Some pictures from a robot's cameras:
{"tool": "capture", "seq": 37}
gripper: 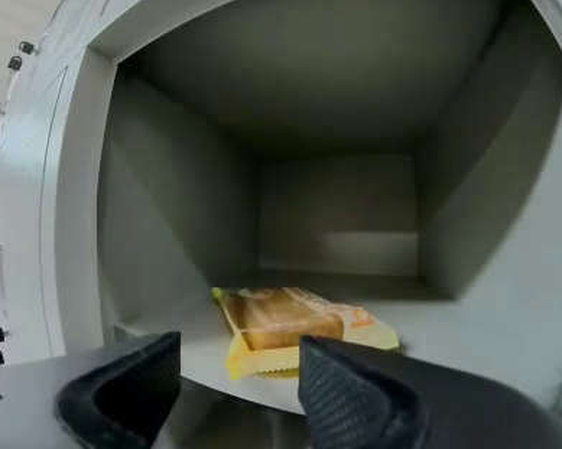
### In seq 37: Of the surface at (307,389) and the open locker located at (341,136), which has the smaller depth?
The surface at (307,389)

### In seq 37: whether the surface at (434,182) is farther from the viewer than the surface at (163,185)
Yes

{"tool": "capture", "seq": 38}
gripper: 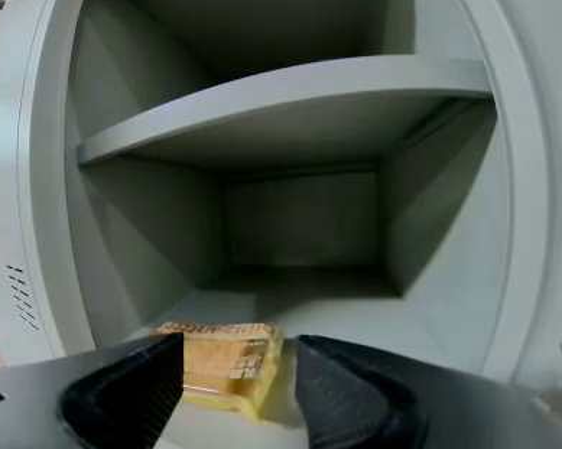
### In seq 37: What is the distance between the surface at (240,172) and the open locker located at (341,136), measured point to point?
18 cm

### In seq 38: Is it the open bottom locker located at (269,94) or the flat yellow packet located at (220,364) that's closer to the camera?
The open bottom locker

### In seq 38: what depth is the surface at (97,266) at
16 cm

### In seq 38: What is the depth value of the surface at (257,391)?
12 cm

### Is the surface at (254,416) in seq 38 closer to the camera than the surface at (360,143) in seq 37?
Yes

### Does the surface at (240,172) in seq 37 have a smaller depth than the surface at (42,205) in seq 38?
No

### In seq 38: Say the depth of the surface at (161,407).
6 cm

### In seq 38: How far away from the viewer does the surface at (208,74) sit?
39 cm

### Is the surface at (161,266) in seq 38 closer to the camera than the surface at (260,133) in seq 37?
Yes

